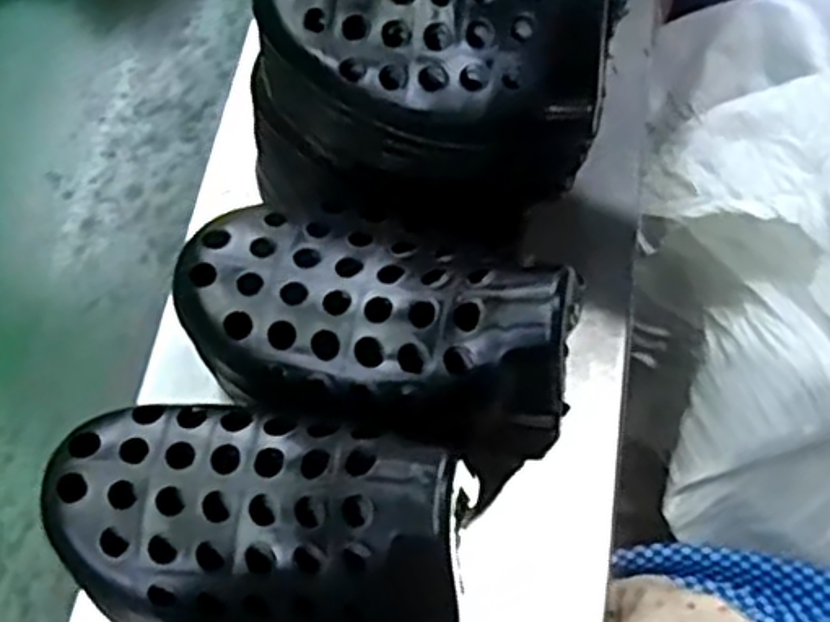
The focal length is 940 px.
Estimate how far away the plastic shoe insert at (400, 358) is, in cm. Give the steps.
Edge pixels: (172, 299), (564, 404)
Physical size ≈ 14.6 cm
Apparent size = √((564 − 172)² + (404 − 299)²) = 406 px
Depth = focal length × physical size ÷ apparent size = 940 × 14.6 ÷ 406 = 33.8 cm
